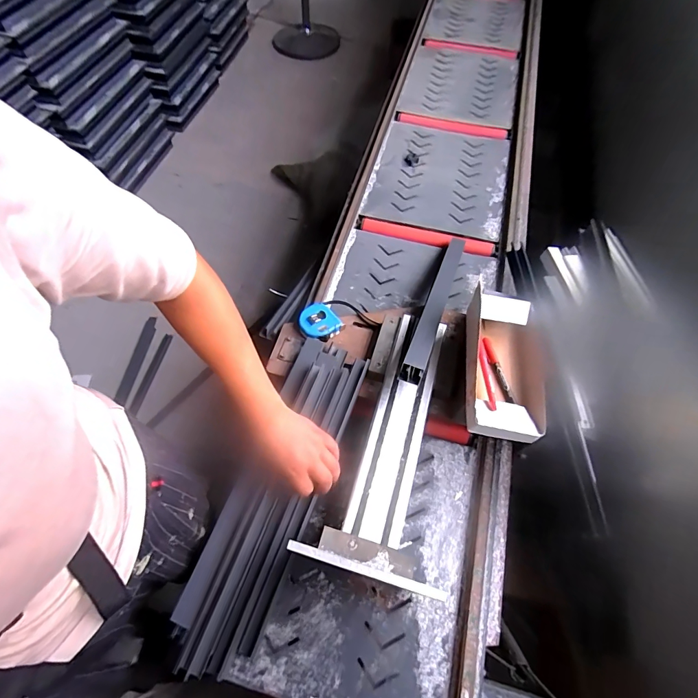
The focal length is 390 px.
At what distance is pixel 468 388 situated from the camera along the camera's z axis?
56.0 cm

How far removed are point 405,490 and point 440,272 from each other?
434mm

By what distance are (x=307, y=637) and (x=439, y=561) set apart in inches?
8.48

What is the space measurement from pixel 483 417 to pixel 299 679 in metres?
0.429

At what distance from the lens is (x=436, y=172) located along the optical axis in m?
1.051

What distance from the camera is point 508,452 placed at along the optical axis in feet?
2.213

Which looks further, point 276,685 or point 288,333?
point 288,333

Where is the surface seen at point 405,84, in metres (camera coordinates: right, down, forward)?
(0.174, -0.819, 1.253)

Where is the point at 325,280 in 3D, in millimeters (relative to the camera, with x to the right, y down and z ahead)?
(-49, -142, 826)

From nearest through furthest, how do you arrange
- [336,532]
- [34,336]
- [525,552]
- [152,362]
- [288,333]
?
1. [34,336]
2. [336,532]
3. [288,333]
4. [525,552]
5. [152,362]

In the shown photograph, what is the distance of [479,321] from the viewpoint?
59.6 cm

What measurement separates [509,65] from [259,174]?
4.179 feet

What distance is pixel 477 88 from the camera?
4.083ft

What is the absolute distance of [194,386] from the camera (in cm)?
128.7

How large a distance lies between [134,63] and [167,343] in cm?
138.0

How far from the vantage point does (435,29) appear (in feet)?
5.136

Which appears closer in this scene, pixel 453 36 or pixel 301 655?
pixel 301 655

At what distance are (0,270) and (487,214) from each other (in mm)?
962

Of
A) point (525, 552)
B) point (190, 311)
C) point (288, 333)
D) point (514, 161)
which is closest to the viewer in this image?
point (190, 311)

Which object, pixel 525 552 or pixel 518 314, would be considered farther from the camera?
pixel 525 552

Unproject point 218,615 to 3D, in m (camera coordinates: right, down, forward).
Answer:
(-0.183, 0.372, 0.530)

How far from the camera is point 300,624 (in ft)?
1.755

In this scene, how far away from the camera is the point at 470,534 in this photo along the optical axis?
60.1cm
